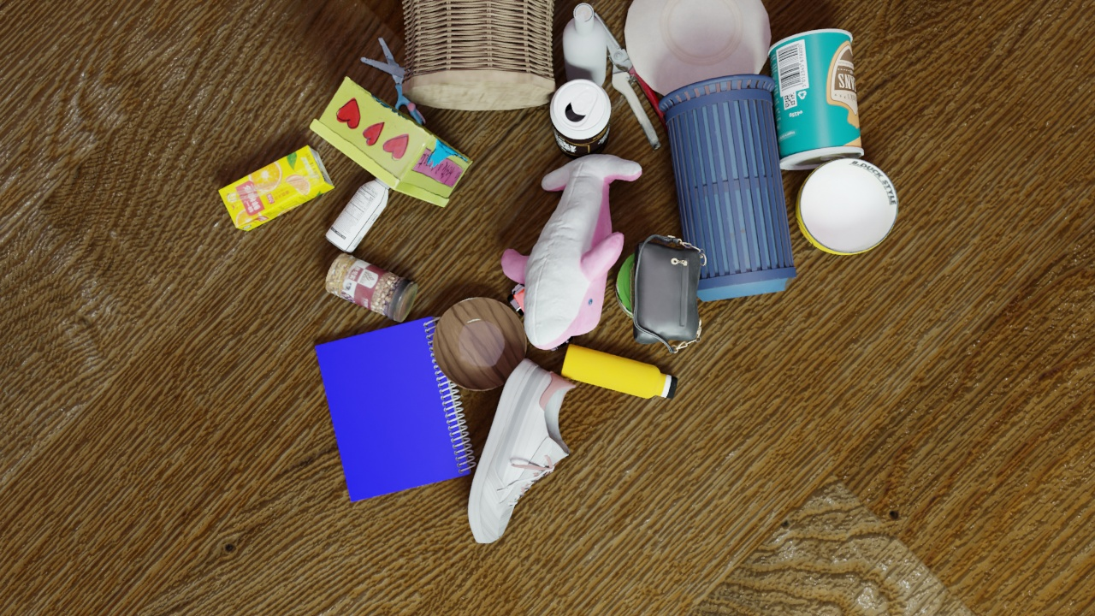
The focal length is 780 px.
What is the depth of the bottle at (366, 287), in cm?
101.6
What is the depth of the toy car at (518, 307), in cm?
100.4
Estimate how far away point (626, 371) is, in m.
0.98
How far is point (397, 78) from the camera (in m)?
1.04
